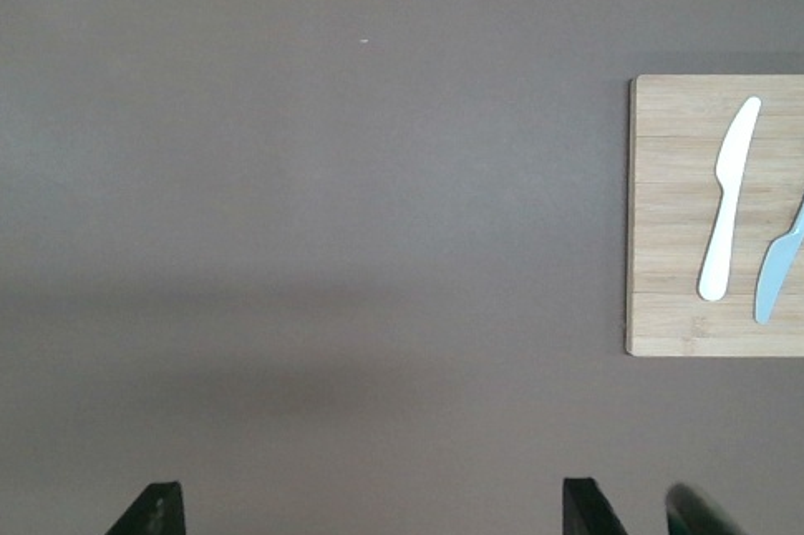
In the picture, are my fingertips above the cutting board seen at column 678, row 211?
No.

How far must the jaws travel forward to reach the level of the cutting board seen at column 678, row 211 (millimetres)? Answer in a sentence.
Measured along the approach axis, the fingertips are short of the cutting board seen at column 678, row 211 by 379 millimetres.

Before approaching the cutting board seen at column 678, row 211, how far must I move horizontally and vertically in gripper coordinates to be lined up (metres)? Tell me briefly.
The gripper should go 0.235 metres right and 0.054 metres up.

